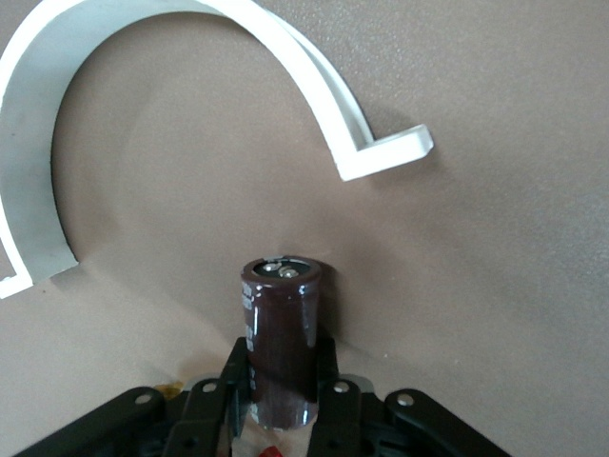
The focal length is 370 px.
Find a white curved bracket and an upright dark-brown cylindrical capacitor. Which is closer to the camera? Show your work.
White curved bracket: at (257, 21), depth: about 10.6 cm
Upright dark-brown cylindrical capacitor: at (280, 336), depth: about 13.0 cm
Comparison: 10.6 < 13.0
Answer: white curved bracket
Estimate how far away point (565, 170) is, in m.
0.116
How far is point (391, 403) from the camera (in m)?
0.109
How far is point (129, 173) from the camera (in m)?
0.162
